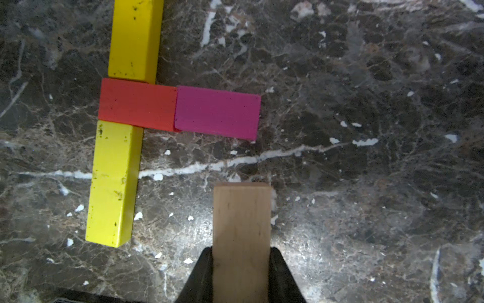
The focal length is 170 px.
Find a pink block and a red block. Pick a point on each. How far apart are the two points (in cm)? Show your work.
Pink block: at (212, 111), depth ~ 12.0 cm
Red block: at (135, 103), depth ~ 12.5 cm
Offset in the image plane ~ 5.8 cm
Depth offset = 12.5 - 12.0 = 0.5 cm
Total distance = sqrt(offset in the image plane**2 + depth offset**2) = sqrt(5.8**2 + 0.5**2) = 5.8 cm
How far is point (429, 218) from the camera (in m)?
0.124
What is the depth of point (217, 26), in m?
0.133
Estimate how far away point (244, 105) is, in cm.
11.8
